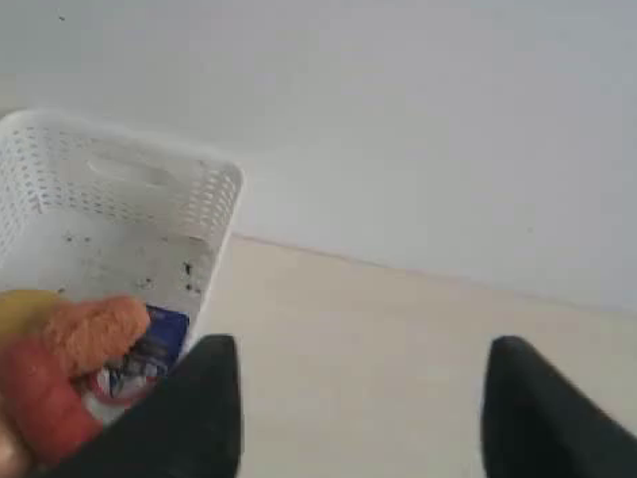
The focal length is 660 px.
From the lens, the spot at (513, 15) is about 30.8 cm away.
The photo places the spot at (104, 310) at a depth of 36.6 cm.
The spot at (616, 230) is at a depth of 43.3 cm.
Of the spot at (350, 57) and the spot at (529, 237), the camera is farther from the spot at (529, 237).
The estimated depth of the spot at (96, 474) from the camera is 7.7 cm.
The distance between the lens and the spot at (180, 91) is 38.2 cm.
